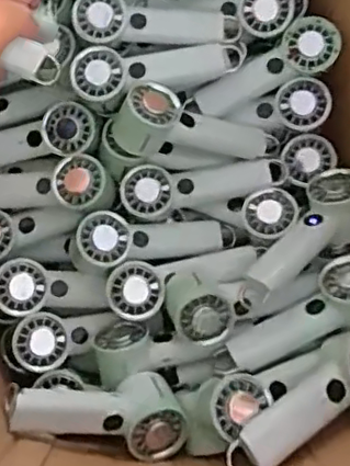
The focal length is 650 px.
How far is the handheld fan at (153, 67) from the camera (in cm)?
76.4
